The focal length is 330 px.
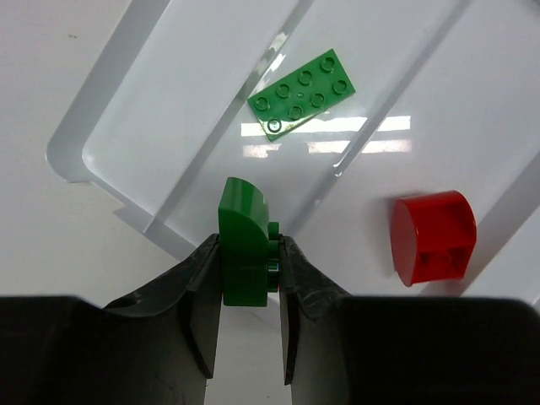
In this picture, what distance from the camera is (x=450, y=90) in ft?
0.706

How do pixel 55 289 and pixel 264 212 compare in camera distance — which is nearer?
pixel 264 212

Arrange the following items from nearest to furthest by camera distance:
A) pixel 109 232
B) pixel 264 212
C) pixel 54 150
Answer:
1. pixel 264 212
2. pixel 54 150
3. pixel 109 232

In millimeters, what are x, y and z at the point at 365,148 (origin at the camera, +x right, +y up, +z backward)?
(69, 39, -224)

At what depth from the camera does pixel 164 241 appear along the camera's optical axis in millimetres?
218

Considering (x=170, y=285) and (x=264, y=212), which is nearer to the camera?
(x=170, y=285)

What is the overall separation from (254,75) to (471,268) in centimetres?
18.6

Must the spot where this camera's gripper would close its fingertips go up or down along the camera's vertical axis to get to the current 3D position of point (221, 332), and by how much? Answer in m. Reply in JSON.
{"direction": "down", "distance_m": 0.080}

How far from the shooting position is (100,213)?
24.6cm

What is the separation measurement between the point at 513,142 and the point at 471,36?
7.4 cm

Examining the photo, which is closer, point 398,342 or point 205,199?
point 398,342

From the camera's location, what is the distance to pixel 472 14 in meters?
0.208

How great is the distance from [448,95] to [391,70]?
4.1 centimetres

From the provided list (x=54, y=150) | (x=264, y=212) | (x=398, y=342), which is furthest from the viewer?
(x=54, y=150)

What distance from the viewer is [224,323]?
25.1 cm

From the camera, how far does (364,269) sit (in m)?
0.235

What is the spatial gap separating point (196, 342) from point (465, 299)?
0.215 feet

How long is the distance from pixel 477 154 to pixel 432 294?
0.100 meters

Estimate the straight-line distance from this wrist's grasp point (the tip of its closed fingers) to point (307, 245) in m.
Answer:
0.094

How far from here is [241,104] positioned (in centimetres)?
22.5

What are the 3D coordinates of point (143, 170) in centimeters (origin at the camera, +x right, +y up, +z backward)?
(-8.6, 2.5, -23.7)

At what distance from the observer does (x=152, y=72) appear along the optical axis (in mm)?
227

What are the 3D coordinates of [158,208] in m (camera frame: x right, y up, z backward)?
(-0.072, -0.002, -0.225)

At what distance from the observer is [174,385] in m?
0.071

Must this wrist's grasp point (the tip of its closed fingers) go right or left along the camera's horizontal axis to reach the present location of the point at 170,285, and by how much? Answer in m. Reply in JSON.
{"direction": "left", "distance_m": 0.019}

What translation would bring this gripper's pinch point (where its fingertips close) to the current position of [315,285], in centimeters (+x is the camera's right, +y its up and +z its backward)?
(1.9, -0.4, 6.2)

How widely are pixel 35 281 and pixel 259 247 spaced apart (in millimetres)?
219
